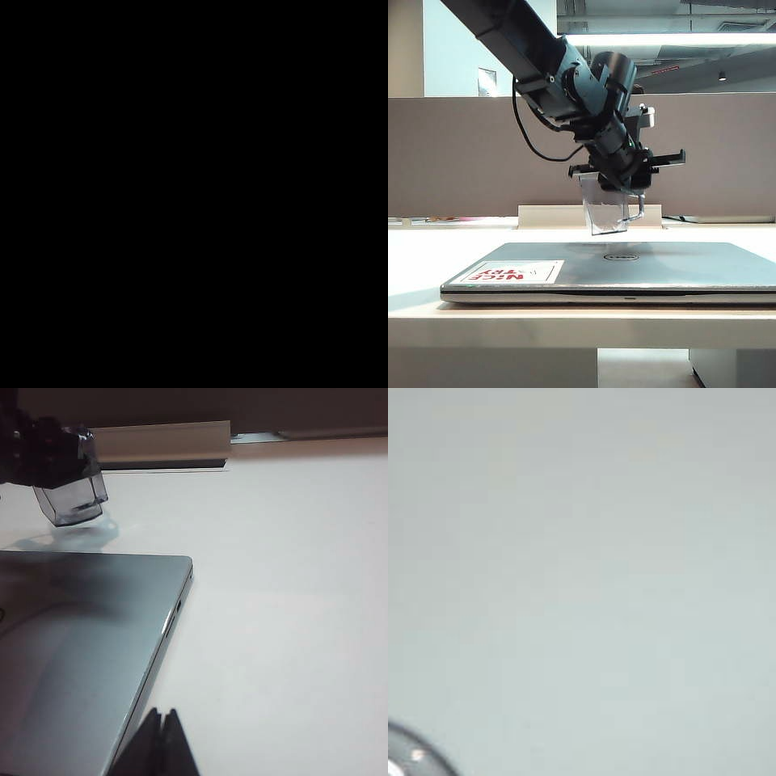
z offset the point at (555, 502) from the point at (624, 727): 5.8 cm
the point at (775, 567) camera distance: 27.4 cm
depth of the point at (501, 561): 26.5 cm
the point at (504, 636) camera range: 24.5 cm
